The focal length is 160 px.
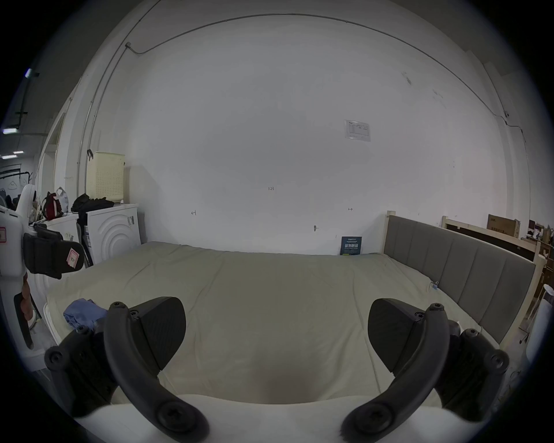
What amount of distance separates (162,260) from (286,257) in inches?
32.12

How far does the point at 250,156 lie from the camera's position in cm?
115.5

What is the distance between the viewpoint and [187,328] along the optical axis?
404mm

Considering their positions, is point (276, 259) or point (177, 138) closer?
point (276, 259)

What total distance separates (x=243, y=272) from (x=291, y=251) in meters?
0.507

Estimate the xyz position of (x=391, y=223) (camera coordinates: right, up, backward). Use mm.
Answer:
(849, -12, -1026)

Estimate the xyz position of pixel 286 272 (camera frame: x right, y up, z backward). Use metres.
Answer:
(0.051, -0.274, -0.854)

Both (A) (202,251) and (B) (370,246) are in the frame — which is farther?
(B) (370,246)

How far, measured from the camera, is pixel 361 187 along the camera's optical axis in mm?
1145

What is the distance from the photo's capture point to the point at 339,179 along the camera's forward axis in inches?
45.19

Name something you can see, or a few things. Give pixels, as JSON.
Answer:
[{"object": "crumpled blue shirt", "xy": [83, 313]}, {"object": "grey headboard", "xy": [468, 269]}]

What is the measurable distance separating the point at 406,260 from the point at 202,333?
3.673 ft

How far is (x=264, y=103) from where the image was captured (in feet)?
3.543

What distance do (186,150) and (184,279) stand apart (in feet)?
3.453

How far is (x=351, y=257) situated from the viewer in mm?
1054

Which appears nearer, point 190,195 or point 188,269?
point 188,269

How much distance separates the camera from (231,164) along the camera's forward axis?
3.841ft

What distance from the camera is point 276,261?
99.9 centimetres
